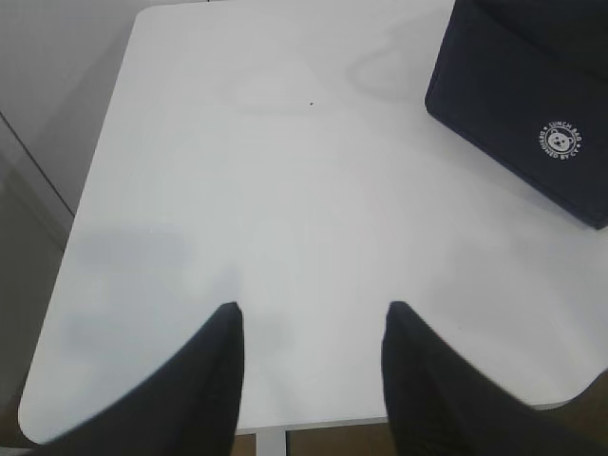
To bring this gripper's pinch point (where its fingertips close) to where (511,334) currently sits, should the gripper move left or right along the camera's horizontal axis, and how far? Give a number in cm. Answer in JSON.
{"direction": "right", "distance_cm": 13.8}

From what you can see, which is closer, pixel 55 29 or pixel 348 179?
pixel 348 179

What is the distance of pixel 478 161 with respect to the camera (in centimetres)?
42.3

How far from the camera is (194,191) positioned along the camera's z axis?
1.397 feet

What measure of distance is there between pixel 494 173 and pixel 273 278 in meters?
0.216

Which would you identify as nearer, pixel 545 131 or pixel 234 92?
pixel 545 131

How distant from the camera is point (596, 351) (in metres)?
0.309

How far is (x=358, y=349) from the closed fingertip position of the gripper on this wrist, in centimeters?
21.3

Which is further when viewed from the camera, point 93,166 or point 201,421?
point 93,166

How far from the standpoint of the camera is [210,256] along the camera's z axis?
14.94 inches

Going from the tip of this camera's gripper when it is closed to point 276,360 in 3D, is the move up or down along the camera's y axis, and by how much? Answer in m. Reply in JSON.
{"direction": "down", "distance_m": 0.069}

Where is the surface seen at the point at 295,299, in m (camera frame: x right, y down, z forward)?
(-0.006, 0.065, 0.348)

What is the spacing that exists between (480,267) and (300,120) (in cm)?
22.9

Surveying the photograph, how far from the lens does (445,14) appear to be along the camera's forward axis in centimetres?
58.1

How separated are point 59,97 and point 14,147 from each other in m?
0.137

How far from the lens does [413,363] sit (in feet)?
0.295

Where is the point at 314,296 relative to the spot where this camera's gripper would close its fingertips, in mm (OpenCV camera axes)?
(6, 31, 228)

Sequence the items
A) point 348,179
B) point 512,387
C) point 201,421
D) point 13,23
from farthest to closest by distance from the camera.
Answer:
point 13,23 > point 348,179 > point 512,387 > point 201,421

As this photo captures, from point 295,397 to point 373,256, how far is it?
0.123m

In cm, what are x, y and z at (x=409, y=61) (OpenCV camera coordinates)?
(11.9, -17.0, 52.7)

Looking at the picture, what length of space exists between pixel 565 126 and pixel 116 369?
364mm

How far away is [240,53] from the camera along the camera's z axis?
0.562 meters

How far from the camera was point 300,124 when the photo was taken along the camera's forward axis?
473mm

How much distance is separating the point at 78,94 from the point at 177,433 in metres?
0.732

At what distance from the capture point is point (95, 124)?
2.428 ft

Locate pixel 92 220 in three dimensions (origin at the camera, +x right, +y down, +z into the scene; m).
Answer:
(-0.186, 0.007, 0.413)

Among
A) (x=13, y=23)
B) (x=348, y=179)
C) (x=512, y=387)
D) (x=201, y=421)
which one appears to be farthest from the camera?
(x=13, y=23)
